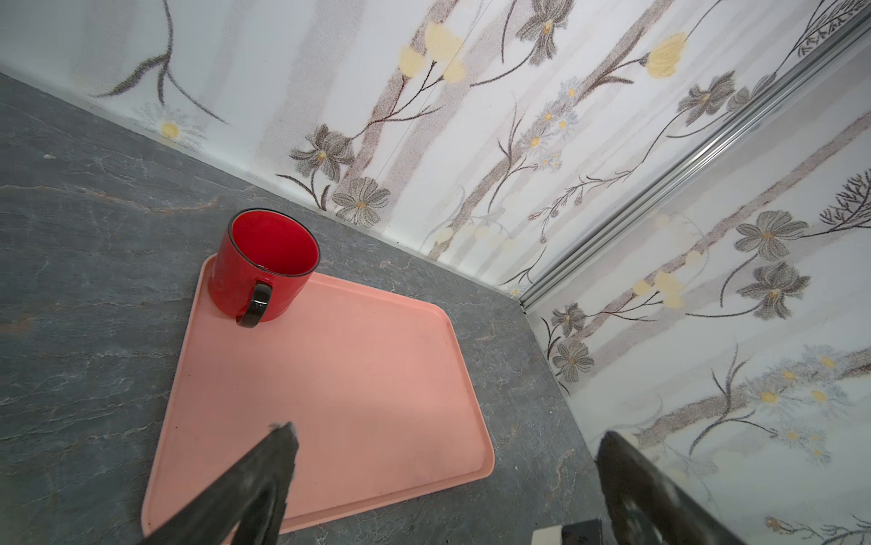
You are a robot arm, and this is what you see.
If someone blew on the red mug from the side facing away from the middle of the photo, which way would it drift in the image, right or left?
right
Suppose the arm on whichever side of the frame is closer handles the red mug. Is that the right-side arm?
no
